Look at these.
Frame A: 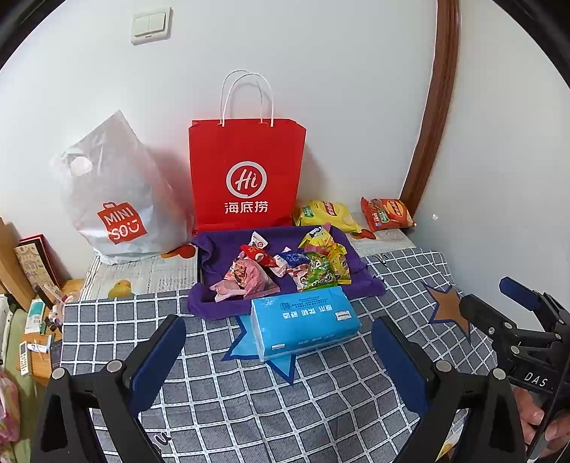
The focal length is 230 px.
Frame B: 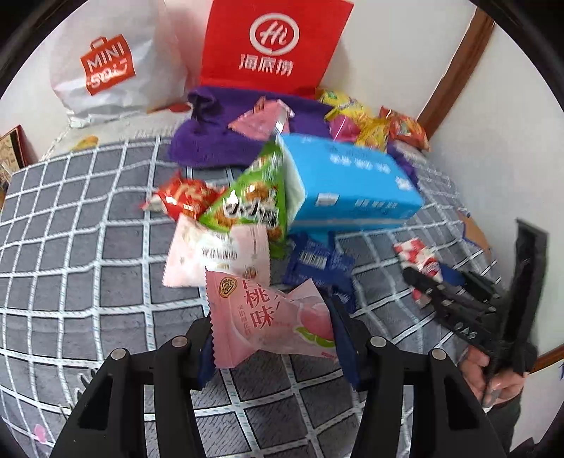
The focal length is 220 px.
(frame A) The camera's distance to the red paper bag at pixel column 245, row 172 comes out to forty-six centimetres.
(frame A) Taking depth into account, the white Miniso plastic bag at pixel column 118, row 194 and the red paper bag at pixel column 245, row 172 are twenty-six centimetres apart.
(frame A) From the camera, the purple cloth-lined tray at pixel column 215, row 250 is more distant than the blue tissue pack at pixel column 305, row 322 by eighteen centimetres.
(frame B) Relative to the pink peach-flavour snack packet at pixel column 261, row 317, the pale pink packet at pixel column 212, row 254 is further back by five centimetres.
